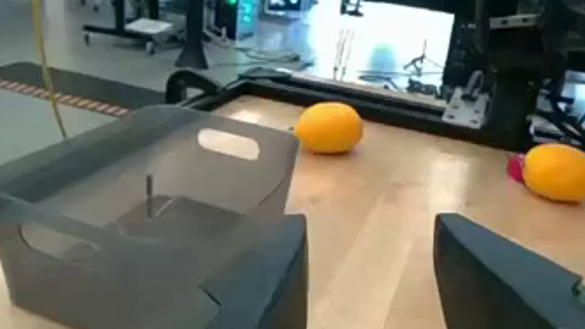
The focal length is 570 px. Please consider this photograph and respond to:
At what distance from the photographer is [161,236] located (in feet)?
1.463

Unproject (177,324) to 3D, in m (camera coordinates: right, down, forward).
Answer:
(-0.013, 0.018, 0.066)

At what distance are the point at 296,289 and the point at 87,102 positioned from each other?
337.3 centimetres

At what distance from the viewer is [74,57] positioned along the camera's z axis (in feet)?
13.245

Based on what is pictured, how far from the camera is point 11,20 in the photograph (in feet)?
16.266

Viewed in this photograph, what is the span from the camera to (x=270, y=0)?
17.455ft

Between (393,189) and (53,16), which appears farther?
(53,16)

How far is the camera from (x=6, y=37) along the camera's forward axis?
4.429 metres

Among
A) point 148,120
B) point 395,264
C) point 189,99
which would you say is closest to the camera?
point 395,264

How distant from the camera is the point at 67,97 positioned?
3.274 meters

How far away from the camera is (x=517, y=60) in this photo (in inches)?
25.68

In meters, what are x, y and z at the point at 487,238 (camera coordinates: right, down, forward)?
(0.031, 0.012, 0.090)

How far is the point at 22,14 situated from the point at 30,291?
552.7 cm

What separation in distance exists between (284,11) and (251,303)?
18.304 ft

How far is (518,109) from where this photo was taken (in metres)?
0.691

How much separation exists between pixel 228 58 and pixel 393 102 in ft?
11.801

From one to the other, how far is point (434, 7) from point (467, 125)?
655mm

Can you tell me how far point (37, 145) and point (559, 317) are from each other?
2.912 m

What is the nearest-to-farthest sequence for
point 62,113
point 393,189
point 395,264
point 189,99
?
point 395,264 → point 393,189 → point 189,99 → point 62,113

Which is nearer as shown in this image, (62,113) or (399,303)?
(399,303)

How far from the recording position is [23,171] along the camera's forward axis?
14.28 inches

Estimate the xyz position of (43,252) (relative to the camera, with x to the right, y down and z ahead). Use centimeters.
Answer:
(-13.5, 4.8, 31.8)

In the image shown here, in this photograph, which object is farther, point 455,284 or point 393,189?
point 393,189
